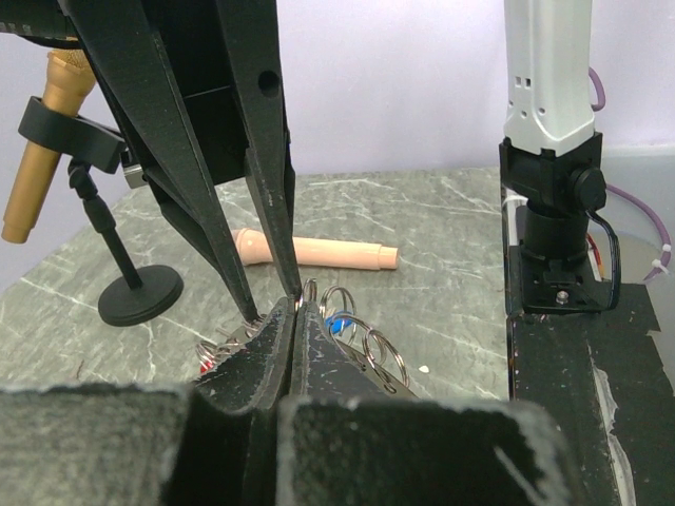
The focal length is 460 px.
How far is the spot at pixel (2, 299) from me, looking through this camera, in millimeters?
The depth of the spot at pixel (2, 299) is 647 millimeters.
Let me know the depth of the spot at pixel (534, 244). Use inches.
From the lens, the spot at pixel (534, 244) is about 19.7 inches away.
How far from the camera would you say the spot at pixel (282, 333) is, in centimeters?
Measured from the camera, the spot at pixel (282, 333) is 11.0 centimeters away.
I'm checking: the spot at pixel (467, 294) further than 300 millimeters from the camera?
yes
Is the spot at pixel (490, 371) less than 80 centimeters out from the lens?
yes
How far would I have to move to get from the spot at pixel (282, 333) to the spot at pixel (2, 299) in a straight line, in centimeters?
The straight-line distance between the spot at pixel (282, 333) and the spot at pixel (2, 299) is 72.3 centimeters.
